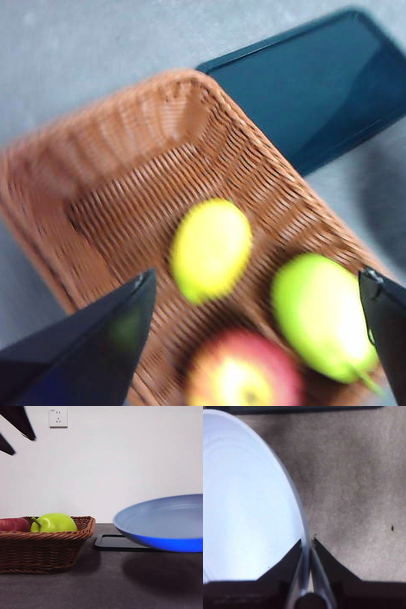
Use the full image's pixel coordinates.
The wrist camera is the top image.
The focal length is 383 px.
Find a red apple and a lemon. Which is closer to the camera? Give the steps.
Red apple: at (240, 375), depth ≈ 24.0 cm
Lemon: at (211, 249), depth ≈ 28.5 cm
Compare the depths: 24.0 < 28.5
Closer: red apple
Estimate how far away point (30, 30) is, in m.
0.398
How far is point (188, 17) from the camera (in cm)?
45.0
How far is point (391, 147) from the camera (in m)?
0.435
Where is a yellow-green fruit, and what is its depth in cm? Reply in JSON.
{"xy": [325, 317], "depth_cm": 26.2}
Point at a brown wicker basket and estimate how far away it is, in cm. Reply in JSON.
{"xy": [110, 152], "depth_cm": 33.9}
